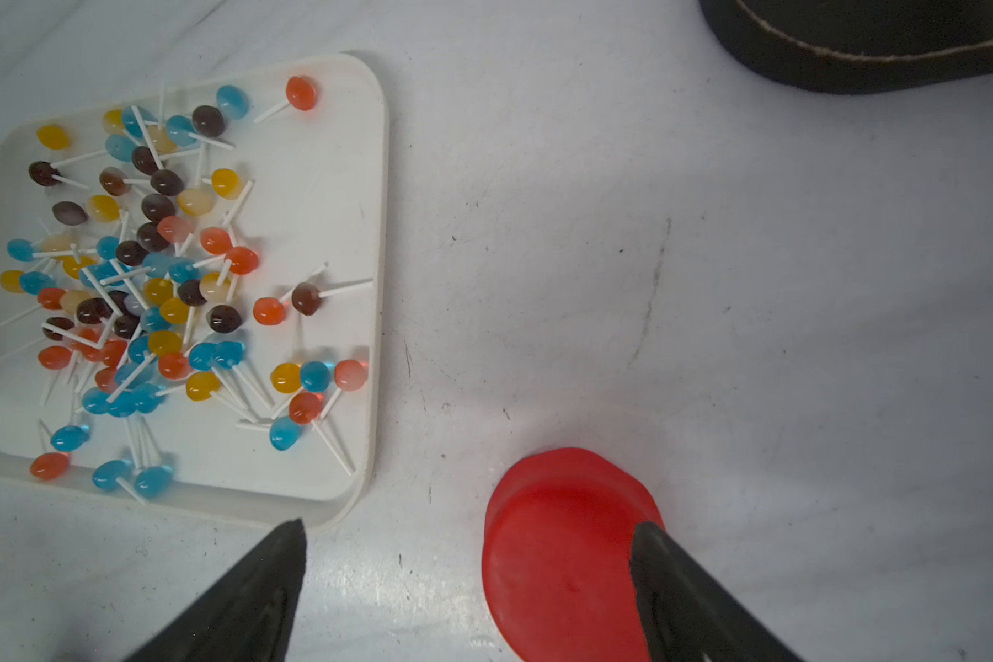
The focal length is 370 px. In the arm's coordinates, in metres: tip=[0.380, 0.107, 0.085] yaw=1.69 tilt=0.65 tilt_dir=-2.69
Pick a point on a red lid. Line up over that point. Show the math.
Red lid: at (567, 506)
Spot straight below the gripper: (498, 493)
Error right in the image ≈ 0.025 m
Error up in the image ≈ 0.000 m
Image right, in the arm's axes = (cos(yaw), sin(yaw)) = (cos(1.69), sin(1.69)) = (-0.119, 0.993)
Image up, in the arm's axes = (-sin(yaw), cos(yaw)) = (-0.993, -0.119)
Move = error right * image right + error up * image up = 0.025 * (-0.119, 0.993) + 0.000 * (-0.993, -0.119) = (-0.003, 0.025) m
Goal = tip + move = (0.380, 0.107) + (-0.003, 0.025) = (0.377, 0.132) m
Length of the move = sqrt((-0.003)^2 + 0.025^2) = 0.025 m
Already lined up (within 0.02 m)? 0.025 >= 0.02, so no
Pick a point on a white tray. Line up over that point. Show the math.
White tray: at (314, 157)
Spot straight below the gripper: (498, 493)
Error right in the image ≈ -0.102 m
Error up in the image ≈ 0.150 m
Image right, in the arm's axes = (cos(yaw), sin(yaw)) = (cos(1.69), sin(1.69)) = (-0.119, 0.993)
Image up, in the arm's axes = (-sin(yaw), cos(yaw)) = (-0.993, -0.119)
Move = error right * image right + error up * image up = -0.102 * (-0.119, 0.993) + 0.150 * (-0.993, -0.119) = (-0.137, -0.119) m
Goal = tip + move = (0.380, 0.107) + (-0.137, -0.119) = (0.243, -0.012) m
Length of the move = sqrt((-0.137)^2 + (-0.119)^2) = 0.181 m
Already lined up (within 0.02 m)? 0.181 >= 0.02, so no
